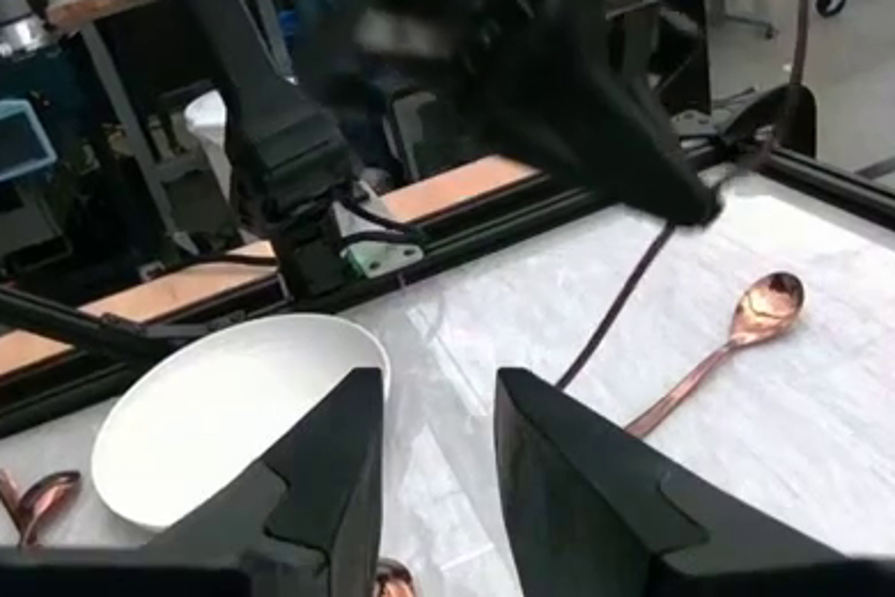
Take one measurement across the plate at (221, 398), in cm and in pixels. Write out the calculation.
True span ≈ 19.4 cm
Edge pixels: (94, 488), (354, 324)
Span in pixels = √((354 − 94)² + (488 − 324)²) = 307 px
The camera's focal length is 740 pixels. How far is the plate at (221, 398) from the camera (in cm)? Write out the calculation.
Depth = focal length × true span ÷ span in pixels = 740 × 19.4 ÷ 307 = 46.8 cm
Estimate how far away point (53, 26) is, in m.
2.34
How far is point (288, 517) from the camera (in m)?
0.06
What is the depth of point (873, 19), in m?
3.05
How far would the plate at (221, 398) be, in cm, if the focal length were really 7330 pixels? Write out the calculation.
Depth = focal length × true span ÷ span in pixels = 7330 × 19.4 ÷ 307 = 463.2 cm
